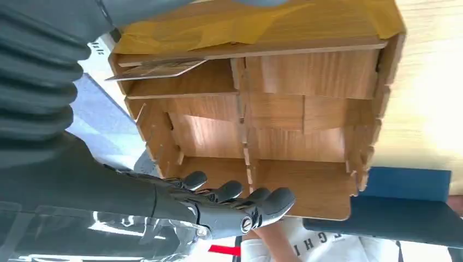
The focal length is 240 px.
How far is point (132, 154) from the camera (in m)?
2.552
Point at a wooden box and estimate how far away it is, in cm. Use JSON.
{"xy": [264, 119], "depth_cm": 22.3}
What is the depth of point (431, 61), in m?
0.222
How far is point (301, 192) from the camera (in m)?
0.241
